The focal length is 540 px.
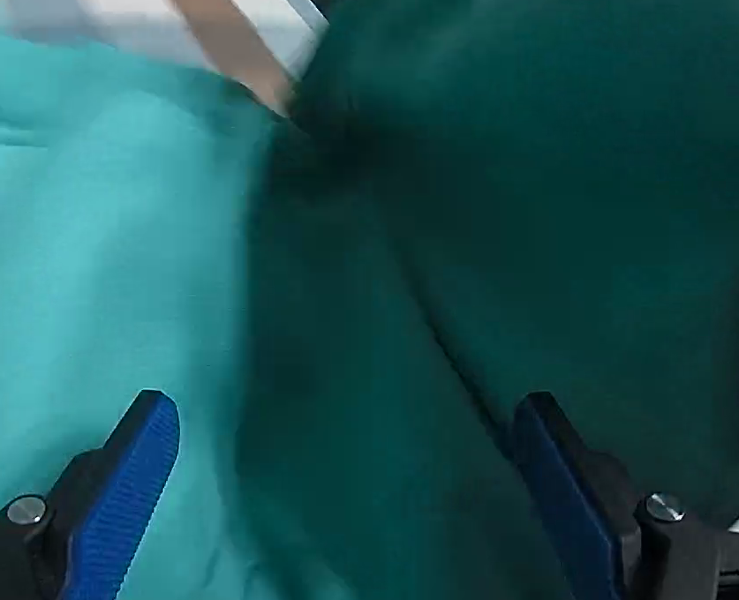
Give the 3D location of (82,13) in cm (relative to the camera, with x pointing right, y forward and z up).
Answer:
(-17.1, 25.8, 17.0)

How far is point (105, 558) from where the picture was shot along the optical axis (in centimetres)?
7.2

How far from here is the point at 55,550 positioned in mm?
63

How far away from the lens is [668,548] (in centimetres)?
6.3

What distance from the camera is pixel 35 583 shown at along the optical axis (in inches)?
2.10

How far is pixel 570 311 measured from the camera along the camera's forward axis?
0.422 feet

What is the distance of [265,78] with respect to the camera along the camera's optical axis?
33.5cm

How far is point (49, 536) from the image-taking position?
0.064m

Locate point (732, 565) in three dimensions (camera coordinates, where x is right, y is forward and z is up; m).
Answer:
(0.055, 0.061, -0.041)

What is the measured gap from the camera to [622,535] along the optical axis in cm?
6.9
